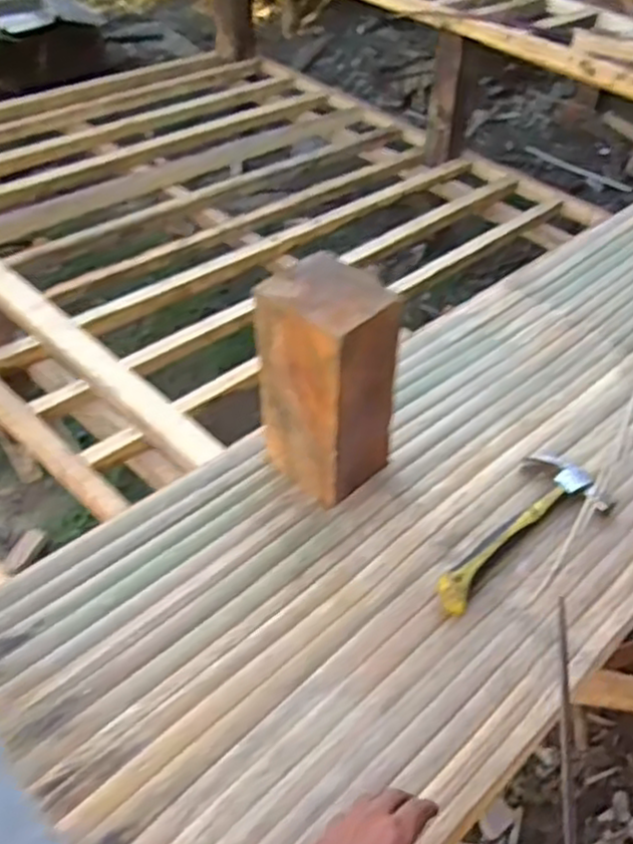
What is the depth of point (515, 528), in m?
0.830
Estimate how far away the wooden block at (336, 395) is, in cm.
81.8
